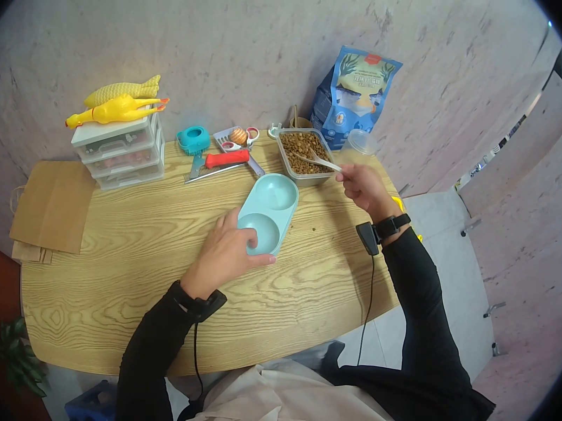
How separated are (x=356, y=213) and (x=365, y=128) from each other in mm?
270

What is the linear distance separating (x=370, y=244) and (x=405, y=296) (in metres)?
0.134

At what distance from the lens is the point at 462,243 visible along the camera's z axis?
1.598 m

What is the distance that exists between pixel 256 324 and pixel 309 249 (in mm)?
202

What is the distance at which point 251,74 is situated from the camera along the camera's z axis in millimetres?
459

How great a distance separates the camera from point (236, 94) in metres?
0.503

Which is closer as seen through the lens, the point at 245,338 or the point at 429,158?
the point at 245,338

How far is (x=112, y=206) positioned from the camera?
420mm

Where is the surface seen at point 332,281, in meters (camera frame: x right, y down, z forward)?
(0.114, 0.157, 0.451)

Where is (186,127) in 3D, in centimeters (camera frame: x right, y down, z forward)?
(-26.7, -23.4, 53.7)

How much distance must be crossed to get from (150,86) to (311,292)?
57.6 centimetres

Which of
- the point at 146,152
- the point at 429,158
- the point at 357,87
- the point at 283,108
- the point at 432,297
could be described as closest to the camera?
the point at 432,297

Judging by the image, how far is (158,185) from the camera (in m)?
0.484

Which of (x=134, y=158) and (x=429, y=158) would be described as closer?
(x=134, y=158)

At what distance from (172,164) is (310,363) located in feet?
2.093

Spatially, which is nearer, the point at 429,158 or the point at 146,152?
the point at 146,152

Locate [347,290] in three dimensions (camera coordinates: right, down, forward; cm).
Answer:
(14.9, 18.0, 44.8)

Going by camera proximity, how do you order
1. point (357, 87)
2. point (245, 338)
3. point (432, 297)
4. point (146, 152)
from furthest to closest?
1. point (357, 87)
2. point (146, 152)
3. point (245, 338)
4. point (432, 297)

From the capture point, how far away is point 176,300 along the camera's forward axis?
0.288m

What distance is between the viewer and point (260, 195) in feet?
1.556

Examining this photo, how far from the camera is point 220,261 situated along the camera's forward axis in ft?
1.078

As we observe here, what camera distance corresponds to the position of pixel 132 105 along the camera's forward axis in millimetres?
321

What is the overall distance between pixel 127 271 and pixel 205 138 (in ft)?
1.273
